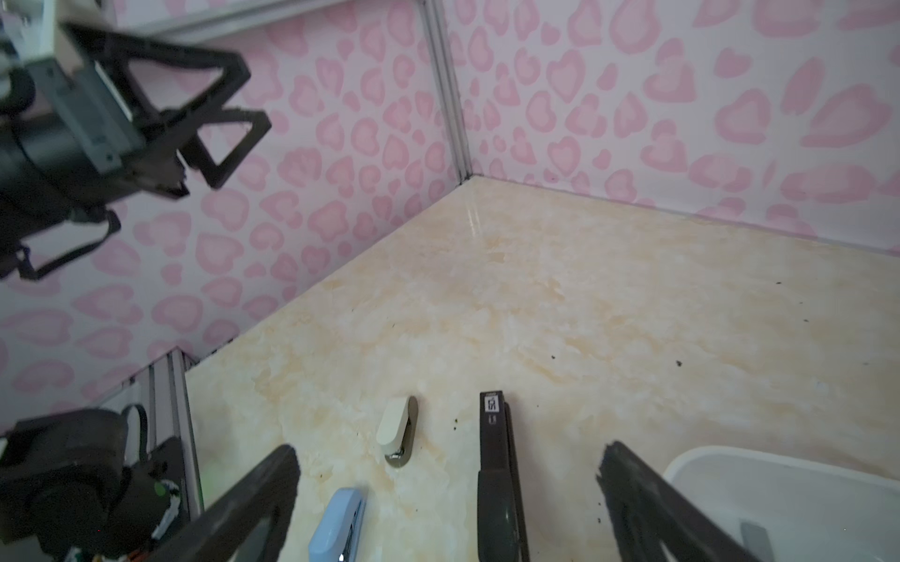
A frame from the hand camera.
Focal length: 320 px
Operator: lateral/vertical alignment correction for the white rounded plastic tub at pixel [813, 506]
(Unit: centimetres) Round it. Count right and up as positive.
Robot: (+24, -12)
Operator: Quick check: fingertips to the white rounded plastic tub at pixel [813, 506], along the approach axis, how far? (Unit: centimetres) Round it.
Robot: 5
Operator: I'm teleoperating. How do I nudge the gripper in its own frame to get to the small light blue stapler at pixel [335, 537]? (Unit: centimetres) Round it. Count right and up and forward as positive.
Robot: (-9, -21, +8)
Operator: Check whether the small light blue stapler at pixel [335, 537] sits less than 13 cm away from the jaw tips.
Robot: No
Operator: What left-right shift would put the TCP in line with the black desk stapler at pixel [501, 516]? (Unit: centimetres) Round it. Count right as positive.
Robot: +4
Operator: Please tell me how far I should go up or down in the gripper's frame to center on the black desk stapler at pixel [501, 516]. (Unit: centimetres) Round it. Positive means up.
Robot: -15
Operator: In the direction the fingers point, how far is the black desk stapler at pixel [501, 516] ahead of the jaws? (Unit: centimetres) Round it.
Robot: 6
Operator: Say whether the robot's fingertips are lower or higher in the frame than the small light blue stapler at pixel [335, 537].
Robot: Higher
